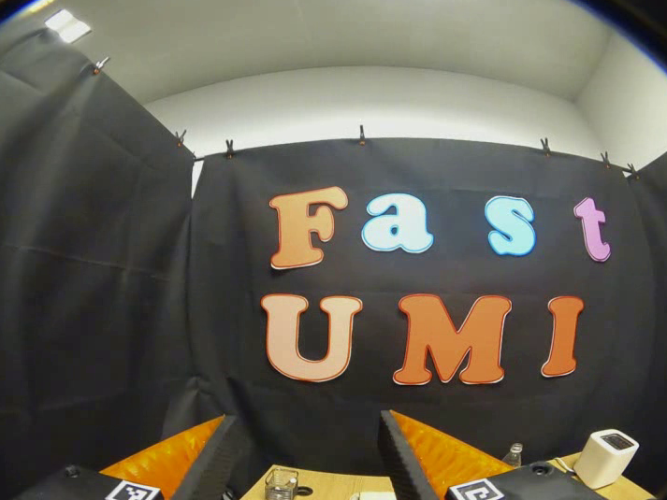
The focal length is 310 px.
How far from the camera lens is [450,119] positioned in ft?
4.184

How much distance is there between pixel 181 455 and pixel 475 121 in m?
1.639

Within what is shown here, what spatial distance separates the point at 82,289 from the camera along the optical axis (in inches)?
20.47

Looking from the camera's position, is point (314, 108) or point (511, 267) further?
point (314, 108)

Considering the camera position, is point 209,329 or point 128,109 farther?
point 209,329

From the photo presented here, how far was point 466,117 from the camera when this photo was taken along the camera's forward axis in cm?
126.7

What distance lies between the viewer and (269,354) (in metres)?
0.843

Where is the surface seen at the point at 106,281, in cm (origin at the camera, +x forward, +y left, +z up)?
(60.1, 57.8, -7.4)

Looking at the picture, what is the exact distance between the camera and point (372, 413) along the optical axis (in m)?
0.729

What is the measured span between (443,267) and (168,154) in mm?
1012

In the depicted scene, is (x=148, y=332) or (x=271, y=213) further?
(x=271, y=213)

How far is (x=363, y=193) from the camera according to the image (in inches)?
36.82

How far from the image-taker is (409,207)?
2.920 feet

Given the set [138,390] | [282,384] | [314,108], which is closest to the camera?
[138,390]

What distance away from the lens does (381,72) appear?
1441 mm

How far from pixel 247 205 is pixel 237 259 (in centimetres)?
21.7

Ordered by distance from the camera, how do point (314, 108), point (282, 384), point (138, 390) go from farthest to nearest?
point (314, 108) → point (282, 384) → point (138, 390)

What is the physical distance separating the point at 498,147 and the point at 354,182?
0.558 meters

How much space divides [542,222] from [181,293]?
123.9 cm

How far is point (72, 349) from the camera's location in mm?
448

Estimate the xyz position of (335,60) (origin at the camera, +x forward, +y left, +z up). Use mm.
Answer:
(1514, -50, 1351)

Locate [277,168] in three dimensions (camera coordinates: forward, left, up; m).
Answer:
(1.028, 0.194, 0.336)

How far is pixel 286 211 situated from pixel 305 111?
2.662ft
